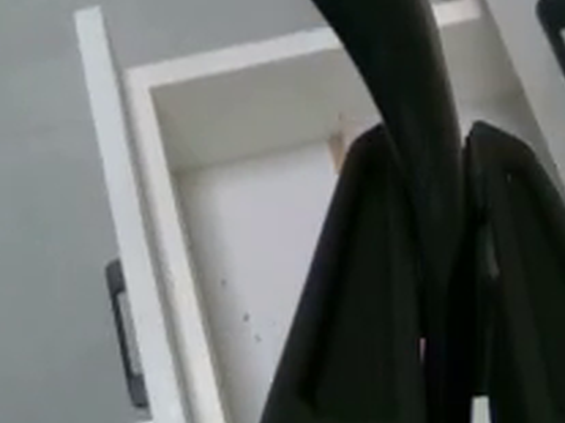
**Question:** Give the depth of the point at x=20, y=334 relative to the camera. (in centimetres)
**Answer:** The depth is 108.0 cm.

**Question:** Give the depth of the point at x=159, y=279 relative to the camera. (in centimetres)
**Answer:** The depth is 53.5 cm.

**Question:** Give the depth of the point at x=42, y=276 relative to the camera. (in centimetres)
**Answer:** The depth is 109.9 cm.

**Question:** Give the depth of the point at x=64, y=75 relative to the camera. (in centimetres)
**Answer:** The depth is 118.0 cm.

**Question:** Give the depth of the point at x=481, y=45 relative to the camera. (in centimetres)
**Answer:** The depth is 65.8 cm.

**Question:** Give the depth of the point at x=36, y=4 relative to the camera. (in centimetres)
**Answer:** The depth is 121.6 cm.

